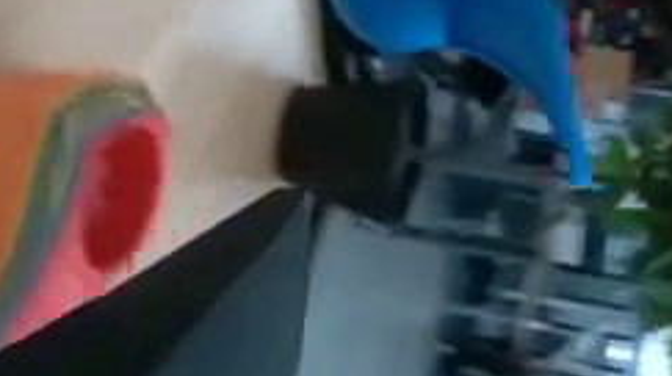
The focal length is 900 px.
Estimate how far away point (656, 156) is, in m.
0.592
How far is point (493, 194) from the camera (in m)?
4.227
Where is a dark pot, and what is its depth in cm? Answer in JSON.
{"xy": [355, 123], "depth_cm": 64.7}
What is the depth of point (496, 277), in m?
4.418
